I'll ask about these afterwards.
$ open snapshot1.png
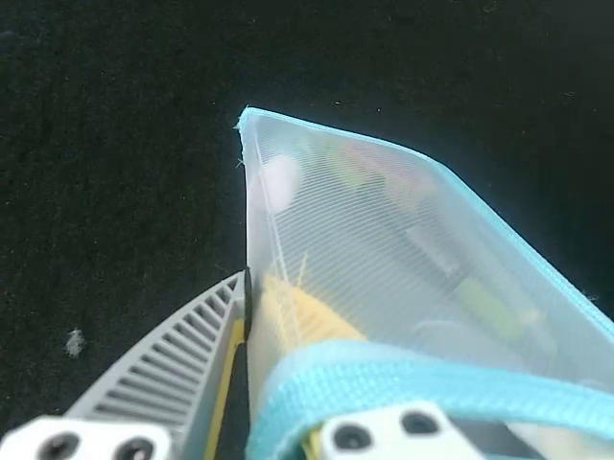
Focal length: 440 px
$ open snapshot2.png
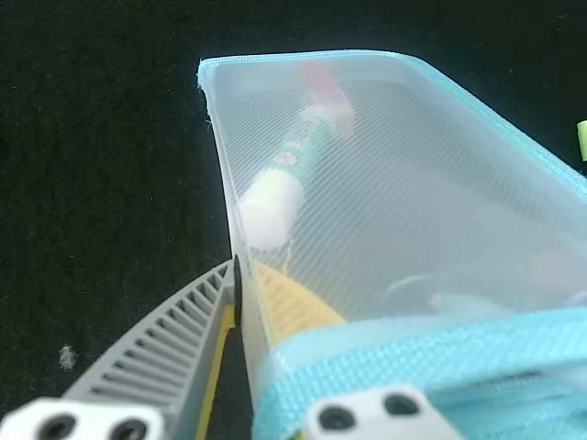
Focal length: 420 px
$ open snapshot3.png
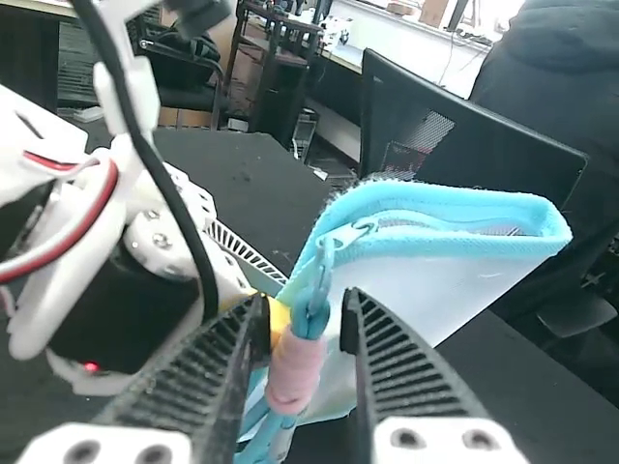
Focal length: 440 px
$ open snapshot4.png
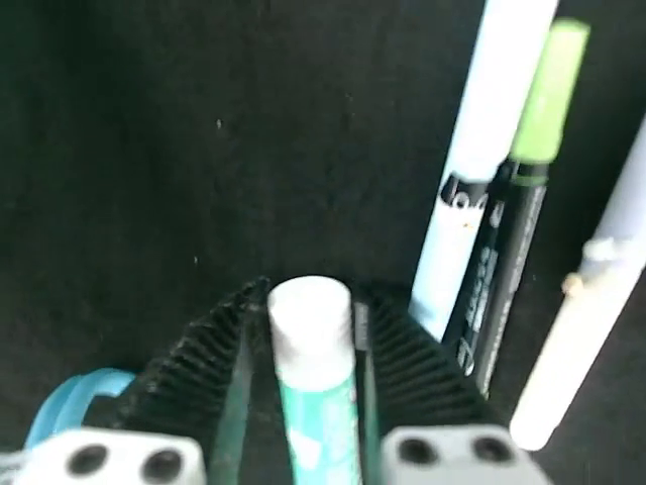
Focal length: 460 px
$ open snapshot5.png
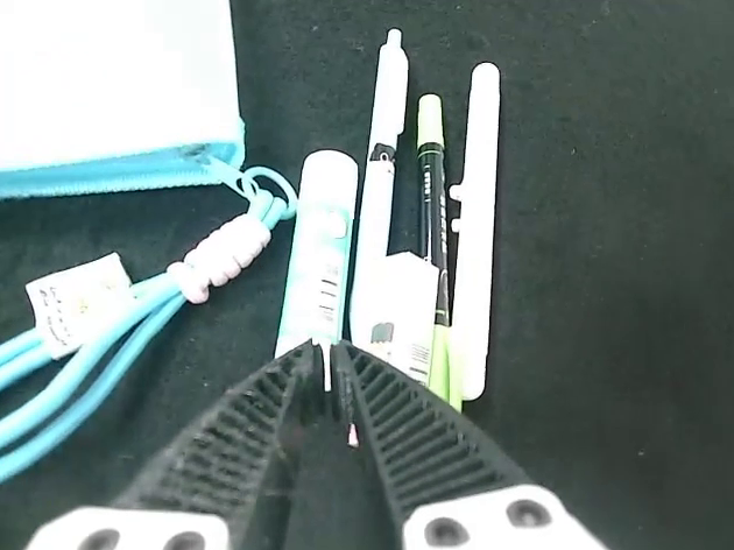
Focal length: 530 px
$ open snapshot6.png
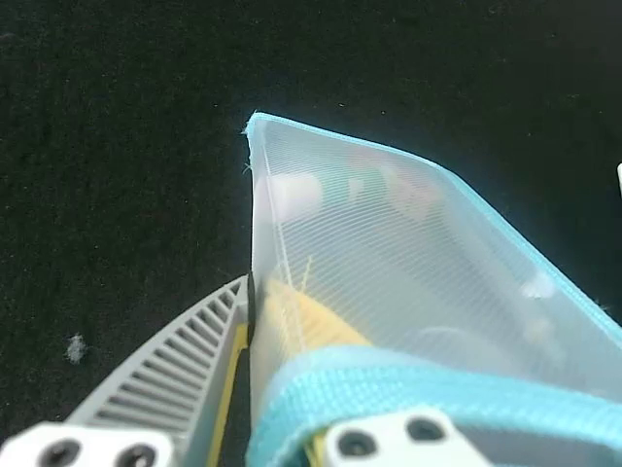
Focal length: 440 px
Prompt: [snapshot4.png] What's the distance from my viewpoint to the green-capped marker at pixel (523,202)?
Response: 4 inches

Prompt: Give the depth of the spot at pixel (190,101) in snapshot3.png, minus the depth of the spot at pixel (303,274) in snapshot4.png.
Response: 64 inches

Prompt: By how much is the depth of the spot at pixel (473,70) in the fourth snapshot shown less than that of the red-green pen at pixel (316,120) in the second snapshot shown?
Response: 5 inches

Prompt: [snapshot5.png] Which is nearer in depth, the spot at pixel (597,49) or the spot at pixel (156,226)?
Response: The spot at pixel (156,226)

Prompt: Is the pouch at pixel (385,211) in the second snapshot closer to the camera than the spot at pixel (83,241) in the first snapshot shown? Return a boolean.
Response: True

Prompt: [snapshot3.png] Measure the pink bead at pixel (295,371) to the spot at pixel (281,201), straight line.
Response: 16 inches

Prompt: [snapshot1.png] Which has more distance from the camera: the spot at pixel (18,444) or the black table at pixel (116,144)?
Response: The black table at pixel (116,144)

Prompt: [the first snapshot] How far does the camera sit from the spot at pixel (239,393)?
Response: 9 inches

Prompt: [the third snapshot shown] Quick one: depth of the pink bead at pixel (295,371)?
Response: 5 inches

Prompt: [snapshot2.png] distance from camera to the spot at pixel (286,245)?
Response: 8 inches

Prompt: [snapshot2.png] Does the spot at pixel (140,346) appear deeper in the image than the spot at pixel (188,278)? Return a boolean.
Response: False

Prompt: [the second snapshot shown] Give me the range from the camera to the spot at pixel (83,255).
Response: 9 inches

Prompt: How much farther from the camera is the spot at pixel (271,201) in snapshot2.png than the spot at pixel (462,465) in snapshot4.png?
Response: 5 inches

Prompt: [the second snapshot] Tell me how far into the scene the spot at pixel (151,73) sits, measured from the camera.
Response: 9 inches

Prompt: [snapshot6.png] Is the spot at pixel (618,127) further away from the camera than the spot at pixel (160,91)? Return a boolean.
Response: True

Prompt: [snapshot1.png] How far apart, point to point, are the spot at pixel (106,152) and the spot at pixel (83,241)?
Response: 2 inches

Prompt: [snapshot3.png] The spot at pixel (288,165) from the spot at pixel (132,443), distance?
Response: 23 inches

